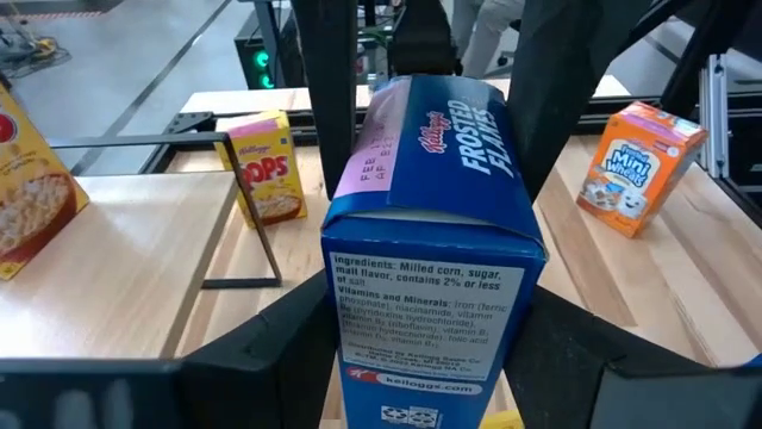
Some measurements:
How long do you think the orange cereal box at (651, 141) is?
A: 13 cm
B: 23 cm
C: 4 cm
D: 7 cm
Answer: A
